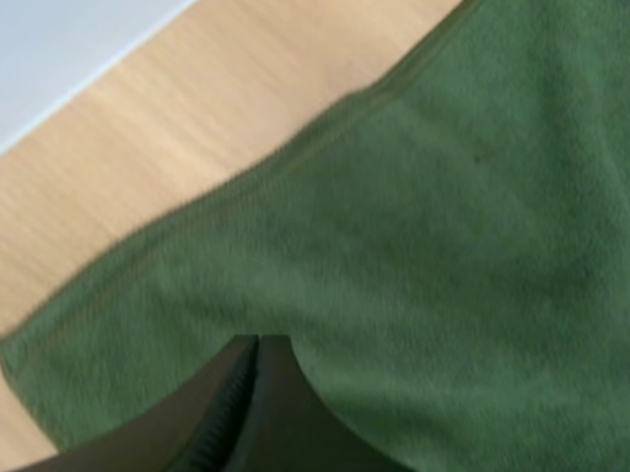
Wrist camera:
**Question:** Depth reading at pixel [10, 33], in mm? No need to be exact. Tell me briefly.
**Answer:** Estimated at 225 mm.

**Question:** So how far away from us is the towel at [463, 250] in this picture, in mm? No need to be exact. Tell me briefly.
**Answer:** I'd estimate 218 mm.

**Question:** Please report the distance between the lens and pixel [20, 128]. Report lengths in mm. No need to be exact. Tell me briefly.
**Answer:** The camera is 218 mm from pixel [20, 128].

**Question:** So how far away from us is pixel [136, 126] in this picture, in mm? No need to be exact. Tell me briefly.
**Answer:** The camera is 224 mm from pixel [136, 126].

